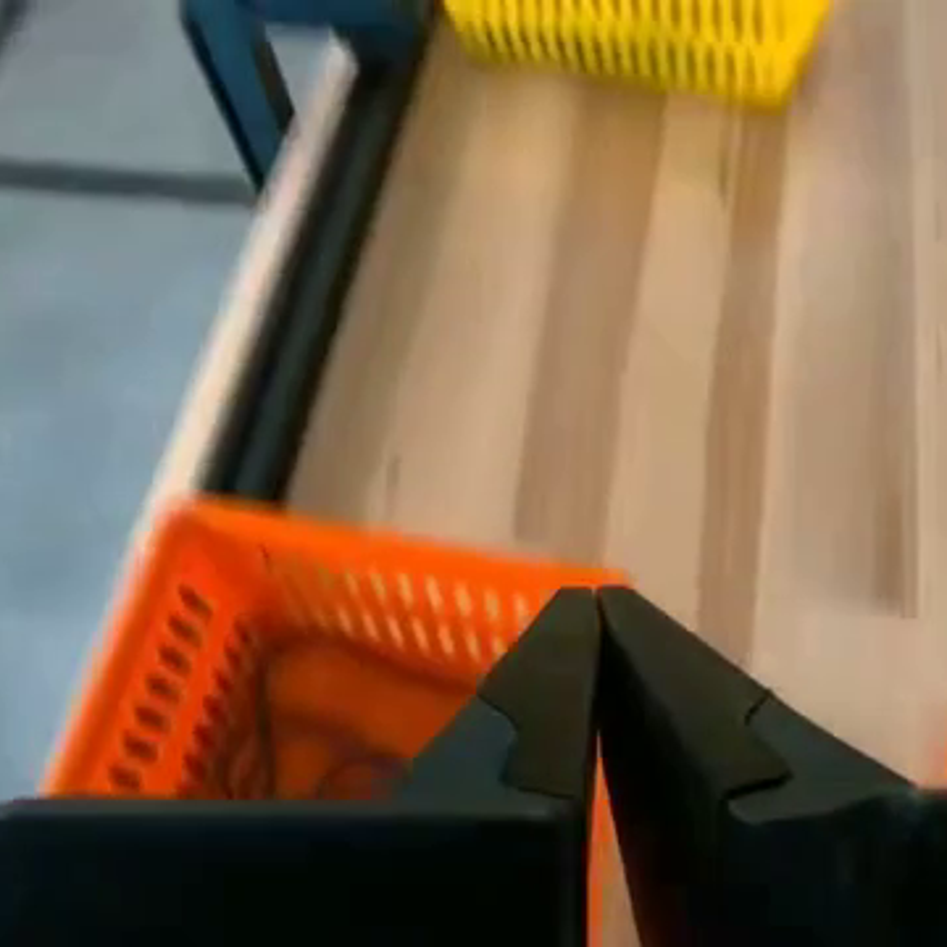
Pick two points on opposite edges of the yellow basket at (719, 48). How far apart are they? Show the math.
Physical size ≈ 12.6 cm
Edges: (474, 52), (806, 52)
Size in pixels = 806 - 474 = 332 px
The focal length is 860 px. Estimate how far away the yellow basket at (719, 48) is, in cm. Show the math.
Depth = focal length × physical size / size in pixels = 860 × 12.6 / 332 = 32.6 cm
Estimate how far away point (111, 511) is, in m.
1.24
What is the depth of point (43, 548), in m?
1.23
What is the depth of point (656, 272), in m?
0.28
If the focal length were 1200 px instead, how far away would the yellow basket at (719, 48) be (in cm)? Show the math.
Depth = focal length × physical size / size in pixels = 1200 × 12.6 / 332 = 45.5 cm
